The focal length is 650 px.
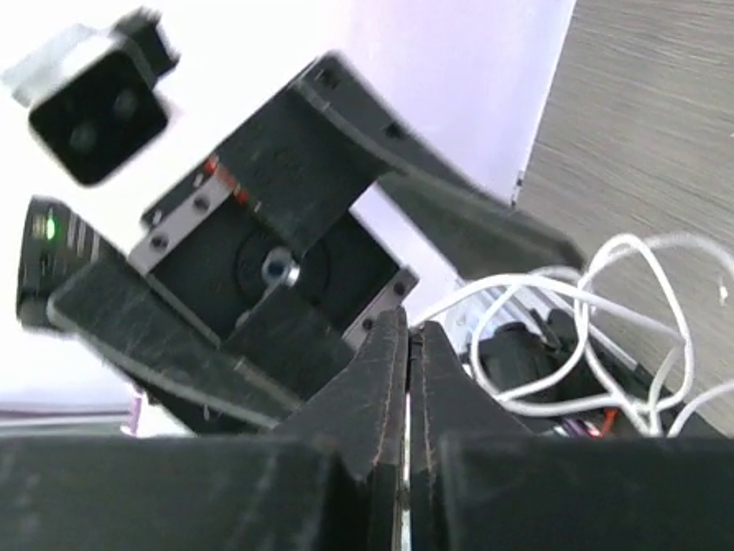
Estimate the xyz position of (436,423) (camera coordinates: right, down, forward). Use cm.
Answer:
(0.9, 1.9, 8.4)

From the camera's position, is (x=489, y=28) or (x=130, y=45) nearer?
(x=130, y=45)

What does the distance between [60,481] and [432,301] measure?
874mm

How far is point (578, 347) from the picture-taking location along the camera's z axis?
601 millimetres

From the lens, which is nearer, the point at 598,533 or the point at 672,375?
the point at 598,533

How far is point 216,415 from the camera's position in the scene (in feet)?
0.725

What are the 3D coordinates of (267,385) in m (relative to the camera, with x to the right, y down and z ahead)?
(-0.029, 0.033, 0.198)

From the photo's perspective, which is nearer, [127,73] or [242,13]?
[127,73]

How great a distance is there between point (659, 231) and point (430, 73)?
0.332 meters

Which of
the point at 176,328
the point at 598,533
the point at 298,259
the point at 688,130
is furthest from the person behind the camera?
the point at 688,130

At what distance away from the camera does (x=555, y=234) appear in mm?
200

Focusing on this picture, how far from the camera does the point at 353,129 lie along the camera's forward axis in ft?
0.763

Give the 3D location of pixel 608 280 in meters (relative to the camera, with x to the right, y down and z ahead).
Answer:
(0.238, 0.005, 0.617)

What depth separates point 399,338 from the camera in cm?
12.6

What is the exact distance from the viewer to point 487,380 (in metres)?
0.552

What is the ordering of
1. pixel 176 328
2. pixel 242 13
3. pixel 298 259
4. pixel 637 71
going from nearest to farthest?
pixel 176 328
pixel 298 259
pixel 637 71
pixel 242 13

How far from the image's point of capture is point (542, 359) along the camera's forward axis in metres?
0.552

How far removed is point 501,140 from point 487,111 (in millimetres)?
46

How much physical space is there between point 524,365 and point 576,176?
0.238 m

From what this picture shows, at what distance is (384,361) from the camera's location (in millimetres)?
112

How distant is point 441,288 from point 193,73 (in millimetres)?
426

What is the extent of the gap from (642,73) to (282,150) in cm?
47.2

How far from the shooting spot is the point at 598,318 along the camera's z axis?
0.629m
